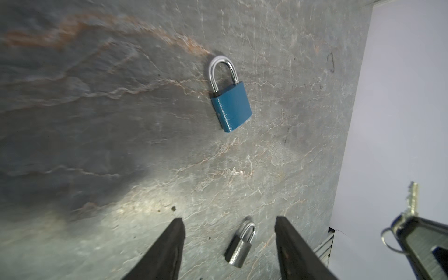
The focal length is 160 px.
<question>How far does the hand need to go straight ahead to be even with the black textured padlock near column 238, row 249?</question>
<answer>I'd say 5.2 centimeters.</answer>
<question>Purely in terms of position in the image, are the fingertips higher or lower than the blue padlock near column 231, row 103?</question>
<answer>The fingertips are lower in the image.</answer>
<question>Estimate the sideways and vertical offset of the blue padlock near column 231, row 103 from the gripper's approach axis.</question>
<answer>It's 0.6 centimeters to the right and 4.9 centimeters up in the gripper's frame.</answer>
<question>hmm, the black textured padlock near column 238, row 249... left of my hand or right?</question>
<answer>My answer: right.</answer>
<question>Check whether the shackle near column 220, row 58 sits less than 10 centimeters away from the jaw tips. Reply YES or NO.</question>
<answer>NO</answer>
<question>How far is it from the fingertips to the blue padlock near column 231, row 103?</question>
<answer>I'd put it at 9.8 centimeters.</answer>
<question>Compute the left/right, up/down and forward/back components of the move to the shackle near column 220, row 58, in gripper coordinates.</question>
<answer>In the end effector's own frame, reaching the shackle near column 220, row 58 takes a move of 0.4 centimeters to the left, 8.4 centimeters up and 9.1 centimeters forward.</answer>
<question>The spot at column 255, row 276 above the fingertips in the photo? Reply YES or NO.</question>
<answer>NO.</answer>
